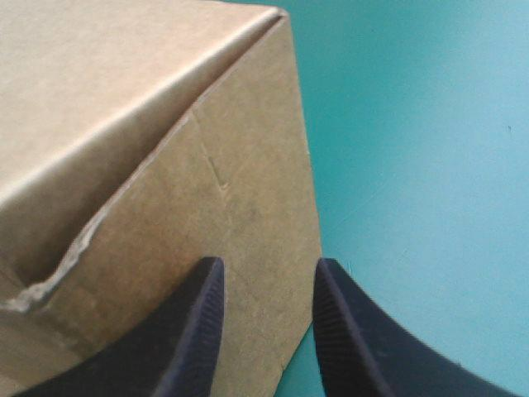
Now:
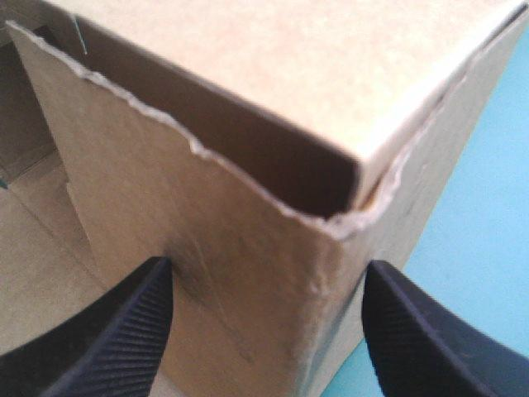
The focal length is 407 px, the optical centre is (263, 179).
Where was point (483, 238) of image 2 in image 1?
[410, 183]
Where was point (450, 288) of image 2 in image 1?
[386, 235]
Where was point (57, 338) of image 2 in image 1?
on the gripper
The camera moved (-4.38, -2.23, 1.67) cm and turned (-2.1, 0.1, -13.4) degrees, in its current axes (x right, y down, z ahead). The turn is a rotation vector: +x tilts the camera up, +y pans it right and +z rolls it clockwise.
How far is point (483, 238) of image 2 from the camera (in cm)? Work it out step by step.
In image 1: (410, 183)
Lens distortion: small
With the camera's turn undone = (410, 183) rotated by (2.1, -0.1, 13.4) degrees = (406, 202)
Disparity in x = 406 - 483 = -77 px
Pixels from centre = 406 - 263 = 143 px
Depth = (focal length * move right - pixels from centre * move ahead) / disparity = (407 * (-4.38) - 143 * 1.67) / (-77) = (-1782.66 - 238.81) / (-77) = -2021.47 / (-77) = 26.3 cm
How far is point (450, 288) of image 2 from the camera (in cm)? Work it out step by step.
In image 1: (386, 235)
Lens distortion: small
With the camera's turn undone = (386, 235) rotated by (2.1, -0.1, 13.4) degrees = (370, 247)
Disparity in x = 370 - 450 = -80 px
Pixels from centre = 370 - 263 = 107 px
Depth = (focal length * move right - pixels from centre * move ahead) / disparity = (407 * (-4.38) - 107 * 1.67) / (-80) = (-1782.66 - 178.69) / (-80) = -1961.35 / (-80) = 24.5 cm
